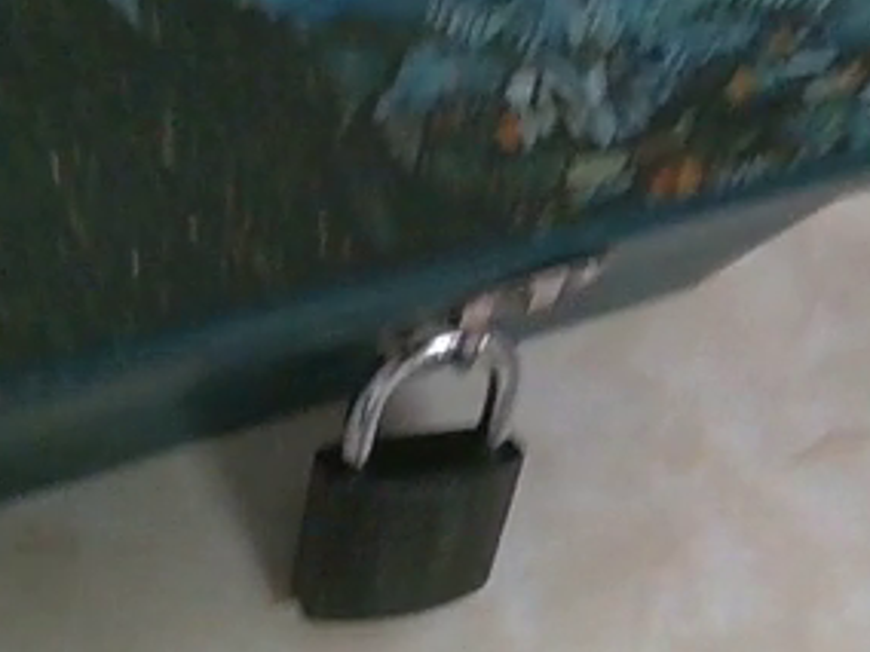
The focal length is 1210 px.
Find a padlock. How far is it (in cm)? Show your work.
Position in the image: (408, 509)
Edges: (318, 457), (513, 496)
Size in the image = √((513 − 318)² + (496 − 457)²) = 199 px
True size ≈ 3.0 cm
Distance = focal length × true size / size in the image = 1210 × 3.0 / 199 = 18.2 cm
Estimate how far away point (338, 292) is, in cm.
12.4
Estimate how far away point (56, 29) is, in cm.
11.8
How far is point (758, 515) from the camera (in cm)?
23.1
